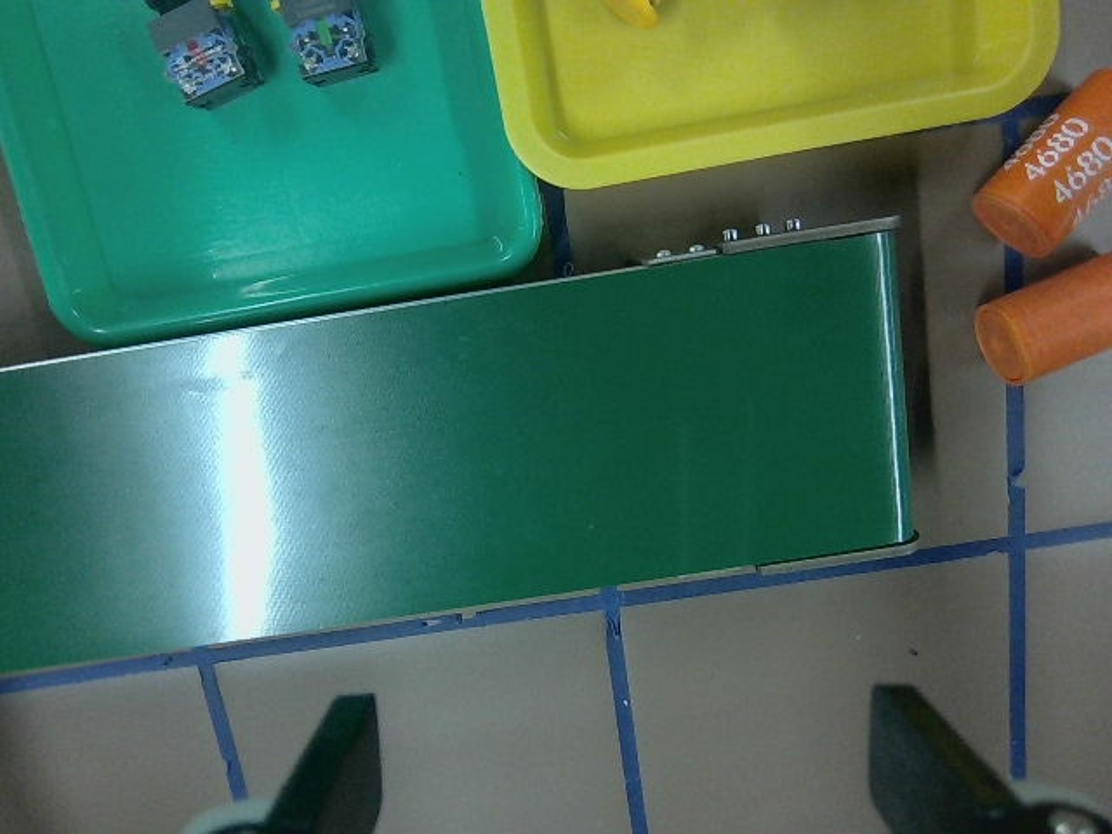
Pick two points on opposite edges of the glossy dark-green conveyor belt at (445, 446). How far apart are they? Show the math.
True size: about 15.0 cm
Endpoints: (424, 302), (470, 608)
Size in pixels = sqrt((470 - 424)^2 + (608 - 302)^2) = 309 px
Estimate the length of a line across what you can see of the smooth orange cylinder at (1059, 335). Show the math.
True size: about 4.4 cm
Endpoints: (1038, 283), (1071, 364)
Size in pixels = sqrt((1071 - 1038)^2 + (364 - 283)^2) = 87 px
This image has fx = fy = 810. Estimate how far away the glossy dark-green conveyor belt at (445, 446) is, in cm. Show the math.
Depth = focal length * true size / size in pixels = 810 * 15.0 / 309 = 39.3 cm
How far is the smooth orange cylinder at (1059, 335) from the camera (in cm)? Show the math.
Depth = focal length * true size / size in pixels = 810 * 4.4 / 87 = 41.0 cm
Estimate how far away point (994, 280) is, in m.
0.434
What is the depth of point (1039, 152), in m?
0.386
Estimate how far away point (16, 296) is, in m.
0.431
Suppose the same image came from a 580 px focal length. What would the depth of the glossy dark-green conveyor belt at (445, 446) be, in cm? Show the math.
Depth = focal length * true size / size in pixels = 580 * 15.0 / 309 = 28.2 cm
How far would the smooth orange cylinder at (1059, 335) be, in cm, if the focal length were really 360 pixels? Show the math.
Depth = focal length * true size / size in pixels = 360 * 4.4 / 87 = 18.2 cm
